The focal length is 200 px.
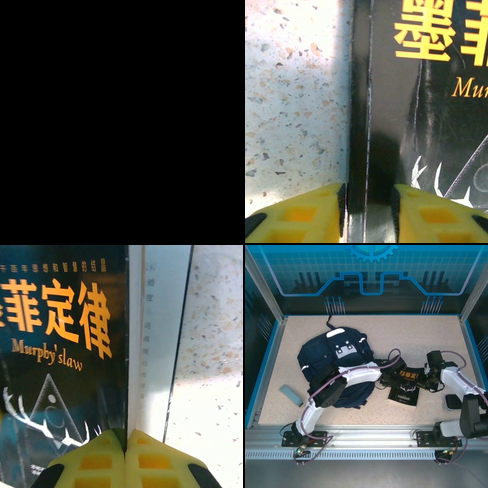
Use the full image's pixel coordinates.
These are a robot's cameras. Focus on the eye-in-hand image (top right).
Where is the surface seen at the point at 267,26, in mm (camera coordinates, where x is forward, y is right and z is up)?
(77, -39, 37)

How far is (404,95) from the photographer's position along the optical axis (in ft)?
0.279

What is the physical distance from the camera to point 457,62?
0.085 m

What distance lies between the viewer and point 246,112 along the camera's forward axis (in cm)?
8.1

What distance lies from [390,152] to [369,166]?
0.012 m

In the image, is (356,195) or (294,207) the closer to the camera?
(294,207)

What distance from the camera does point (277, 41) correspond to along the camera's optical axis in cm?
7.9

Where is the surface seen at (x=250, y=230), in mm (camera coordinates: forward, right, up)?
(55, -32, -31)

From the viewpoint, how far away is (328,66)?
3.40 inches

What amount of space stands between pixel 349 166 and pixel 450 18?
0.078m

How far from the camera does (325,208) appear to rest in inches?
2.63

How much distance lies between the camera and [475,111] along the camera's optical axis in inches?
3.60

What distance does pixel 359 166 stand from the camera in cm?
9.1

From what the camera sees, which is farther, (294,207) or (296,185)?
(296,185)

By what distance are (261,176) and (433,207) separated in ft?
0.240

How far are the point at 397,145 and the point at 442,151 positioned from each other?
2.2 cm
